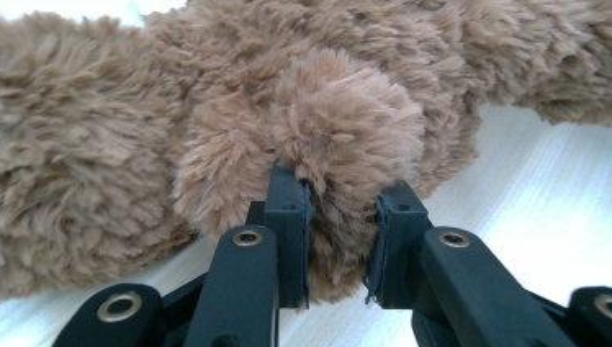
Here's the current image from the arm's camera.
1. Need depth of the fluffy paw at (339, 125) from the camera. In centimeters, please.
9.1cm
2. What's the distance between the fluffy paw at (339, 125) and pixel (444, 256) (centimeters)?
4.1cm
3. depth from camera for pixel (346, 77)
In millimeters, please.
97mm
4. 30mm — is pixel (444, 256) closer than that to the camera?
no
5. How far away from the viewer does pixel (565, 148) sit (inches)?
9.4in
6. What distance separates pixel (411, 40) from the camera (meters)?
0.110m
